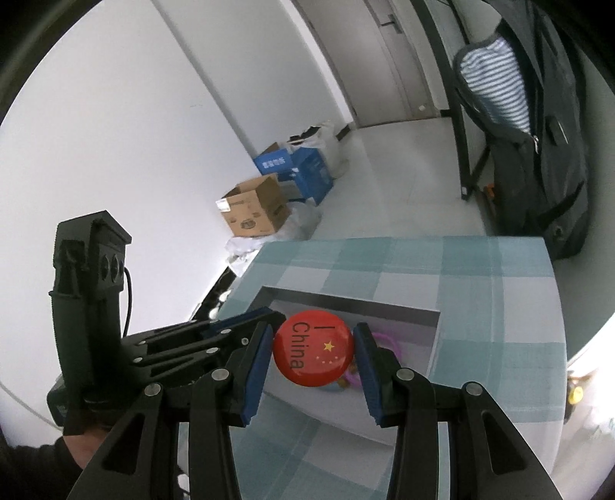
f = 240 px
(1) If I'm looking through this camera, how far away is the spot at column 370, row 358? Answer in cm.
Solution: Close to 8.7 cm.
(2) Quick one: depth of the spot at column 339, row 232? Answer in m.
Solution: About 1.071 m from the camera.
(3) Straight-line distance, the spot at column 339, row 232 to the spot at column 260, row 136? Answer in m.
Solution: Somewhere around 0.810 m.
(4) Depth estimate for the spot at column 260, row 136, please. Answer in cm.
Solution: Depth: 127.9 cm.
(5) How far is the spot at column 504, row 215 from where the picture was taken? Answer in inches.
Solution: Depth: 11.4 in.
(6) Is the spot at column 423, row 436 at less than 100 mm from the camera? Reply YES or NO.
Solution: YES
